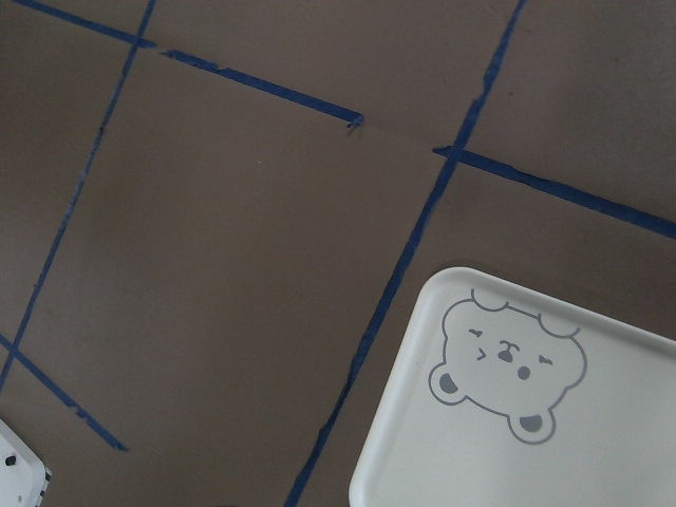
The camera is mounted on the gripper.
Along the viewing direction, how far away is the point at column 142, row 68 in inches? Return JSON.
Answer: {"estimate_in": 21.6}
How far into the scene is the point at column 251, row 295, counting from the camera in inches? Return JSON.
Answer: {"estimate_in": 18.0}
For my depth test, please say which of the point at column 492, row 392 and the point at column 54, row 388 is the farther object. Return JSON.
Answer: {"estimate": "point at column 54, row 388"}
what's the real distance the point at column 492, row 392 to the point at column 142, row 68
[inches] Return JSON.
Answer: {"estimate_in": 19.4}
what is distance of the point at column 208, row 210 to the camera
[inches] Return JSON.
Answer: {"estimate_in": 19.2}
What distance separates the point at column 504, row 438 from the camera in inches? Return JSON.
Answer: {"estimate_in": 13.9}
